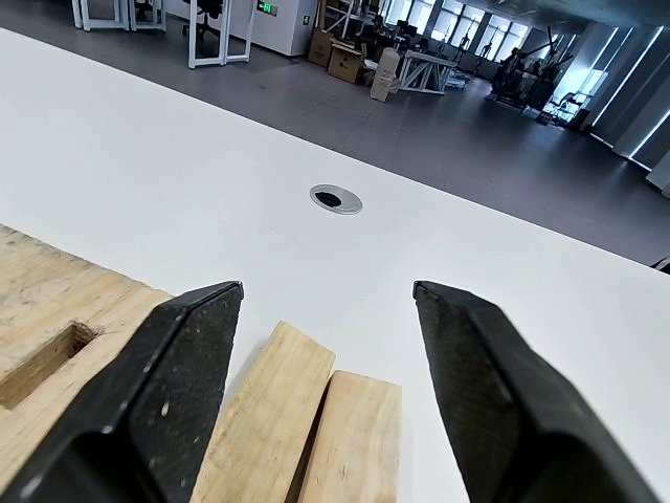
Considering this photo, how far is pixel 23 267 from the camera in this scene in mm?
148

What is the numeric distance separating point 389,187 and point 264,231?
0.659 ft

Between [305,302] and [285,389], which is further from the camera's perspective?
[305,302]

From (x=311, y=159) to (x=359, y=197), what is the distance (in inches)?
3.56

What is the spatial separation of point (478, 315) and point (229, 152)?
1.153 feet

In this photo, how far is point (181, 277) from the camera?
0.669 ft

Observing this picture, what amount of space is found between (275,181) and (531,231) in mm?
326

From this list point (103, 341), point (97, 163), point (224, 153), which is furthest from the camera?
point (224, 153)

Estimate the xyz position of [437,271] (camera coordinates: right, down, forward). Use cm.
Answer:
(9.6, 0.0, 28.6)

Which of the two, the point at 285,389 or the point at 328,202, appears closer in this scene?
the point at 285,389

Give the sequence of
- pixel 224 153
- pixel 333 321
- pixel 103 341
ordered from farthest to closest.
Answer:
pixel 224 153 > pixel 333 321 > pixel 103 341

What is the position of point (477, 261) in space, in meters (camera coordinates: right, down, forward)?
(0.147, -0.010, 0.318)

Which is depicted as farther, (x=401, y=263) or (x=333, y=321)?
(x=401, y=263)

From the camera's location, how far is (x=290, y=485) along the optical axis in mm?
125

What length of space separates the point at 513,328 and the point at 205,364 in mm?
70

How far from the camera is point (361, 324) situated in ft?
0.704

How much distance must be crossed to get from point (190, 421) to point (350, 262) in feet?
0.668

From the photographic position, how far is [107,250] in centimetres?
20.5

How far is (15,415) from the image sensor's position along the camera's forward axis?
0.104 meters

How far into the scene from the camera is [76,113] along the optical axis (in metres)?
0.332

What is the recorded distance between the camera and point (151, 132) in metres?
0.342

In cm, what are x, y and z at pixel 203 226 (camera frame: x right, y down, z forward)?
(-9.9, -3.5, 24.7)

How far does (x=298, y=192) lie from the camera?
330mm
